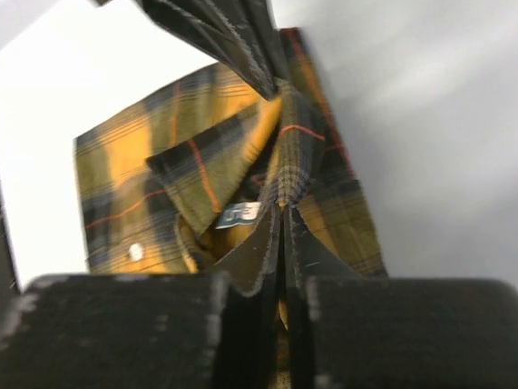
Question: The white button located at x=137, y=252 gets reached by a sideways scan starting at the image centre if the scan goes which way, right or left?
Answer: Left.

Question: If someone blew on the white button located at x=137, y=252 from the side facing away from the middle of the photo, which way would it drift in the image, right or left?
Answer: Right.

